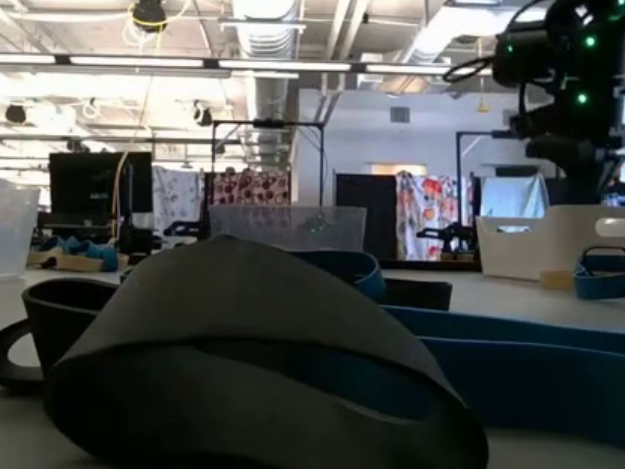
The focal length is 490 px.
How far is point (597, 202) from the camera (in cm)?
56.1
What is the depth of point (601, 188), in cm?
55.7
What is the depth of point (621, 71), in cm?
51.0
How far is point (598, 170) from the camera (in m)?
0.53
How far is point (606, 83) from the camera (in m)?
0.51
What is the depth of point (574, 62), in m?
0.53
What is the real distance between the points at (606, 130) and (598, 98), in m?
0.03
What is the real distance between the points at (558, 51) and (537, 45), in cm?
2.4
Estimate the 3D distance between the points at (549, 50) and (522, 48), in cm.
2.8
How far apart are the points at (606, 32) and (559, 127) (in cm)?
10.4
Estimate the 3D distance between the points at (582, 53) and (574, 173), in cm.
13.1
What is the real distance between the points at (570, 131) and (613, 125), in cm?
4.0
